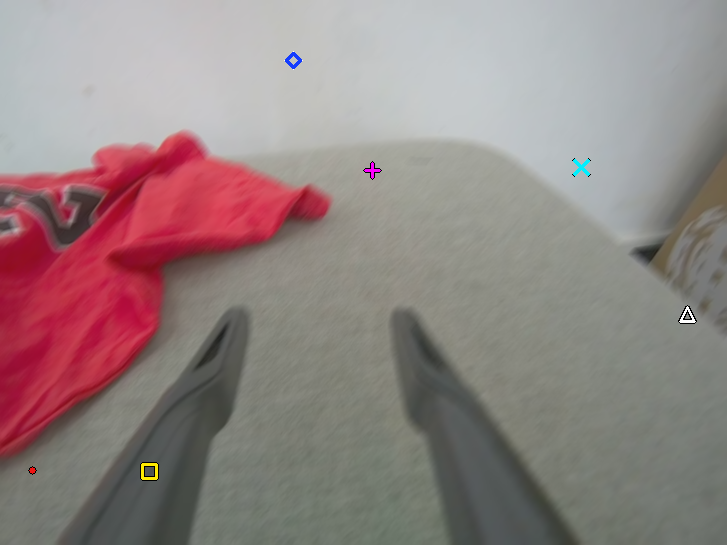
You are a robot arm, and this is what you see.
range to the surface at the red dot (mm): 120
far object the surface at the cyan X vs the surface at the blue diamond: surface at the cyan X
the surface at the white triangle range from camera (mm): 225
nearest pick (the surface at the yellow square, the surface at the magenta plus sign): surface at the yellow square
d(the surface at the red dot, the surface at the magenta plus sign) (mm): 293
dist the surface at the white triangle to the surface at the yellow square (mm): 273
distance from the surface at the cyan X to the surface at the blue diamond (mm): 469
